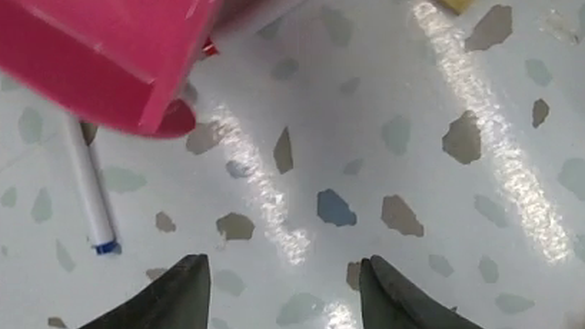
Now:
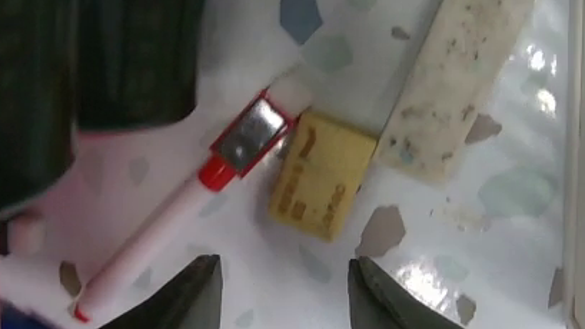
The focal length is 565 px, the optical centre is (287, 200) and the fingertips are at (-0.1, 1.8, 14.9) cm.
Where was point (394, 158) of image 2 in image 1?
out of view
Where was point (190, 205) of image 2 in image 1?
out of view
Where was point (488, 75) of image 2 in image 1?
out of view
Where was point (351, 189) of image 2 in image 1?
out of view
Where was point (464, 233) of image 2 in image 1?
[557, 43]
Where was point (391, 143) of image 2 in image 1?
out of view
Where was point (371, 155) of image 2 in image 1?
out of view
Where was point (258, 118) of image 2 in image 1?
out of view
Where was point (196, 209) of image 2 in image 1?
out of view
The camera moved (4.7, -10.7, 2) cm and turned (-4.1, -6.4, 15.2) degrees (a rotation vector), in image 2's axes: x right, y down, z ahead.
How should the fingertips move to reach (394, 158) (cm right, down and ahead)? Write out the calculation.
In image 1: out of view, so can't triangulate
Estimated depth ≈ 15.3 cm
Right of the camera = (x - centre x) * depth / focal length = (394 - 287) * 15.3 / 565 = 2.9 cm
Down from the camera = (y - centre y) * depth / focal length = (158 - 200) * 15.3 / 565 = -1.1 cm
Offset = (right, down, depth) - fingertips = (2.9, -1.1, 15.3) - (-0.1, 1.8, 14.9) = (3.0, -2.9, 0.4) cm
Between the fingers? no
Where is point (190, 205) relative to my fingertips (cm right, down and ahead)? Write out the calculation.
In image 1: out of view, so can't triangulate
Estimated depth ≈ 17.7 cm
Right of the camera = (x - centre x) * depth / focal length = (190 - 287) * 17.7 / 565 = -3.0 cm
Down from the camera = (y - centre y) * depth / focal length = (205 - 200) * 17.7 / 565 = 0.2 cm
Offset = (right, down, depth) - fingertips = (-3.0, 0.2, 17.7) - (-0.1, 1.8, 14.9) = (-2.9, -1.6, 2.8) cm
Between the fingers? no
